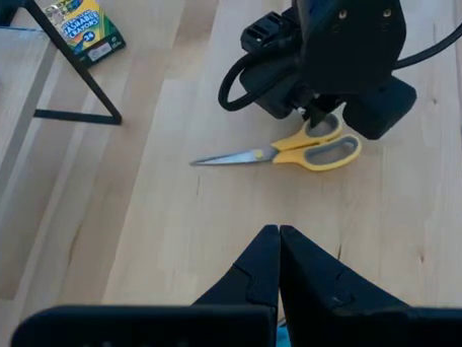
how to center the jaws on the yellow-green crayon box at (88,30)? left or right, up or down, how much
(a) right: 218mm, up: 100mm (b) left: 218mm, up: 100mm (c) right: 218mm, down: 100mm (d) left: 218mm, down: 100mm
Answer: b
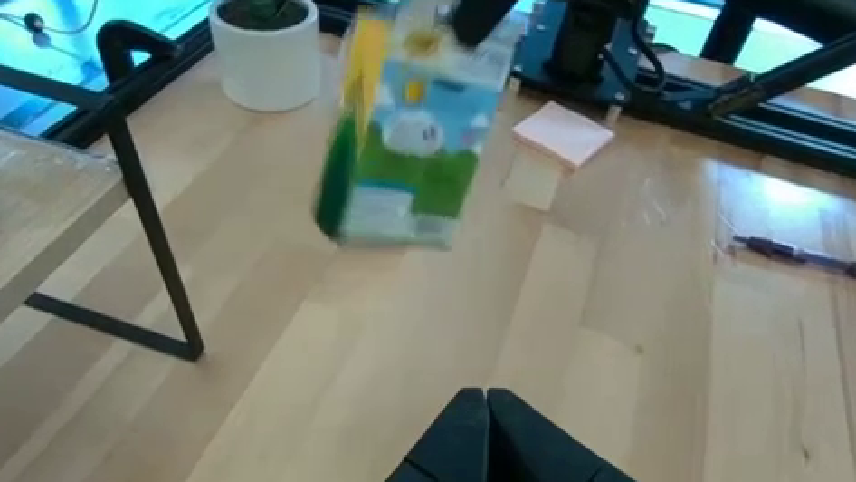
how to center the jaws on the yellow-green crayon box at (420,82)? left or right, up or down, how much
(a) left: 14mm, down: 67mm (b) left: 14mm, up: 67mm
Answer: b
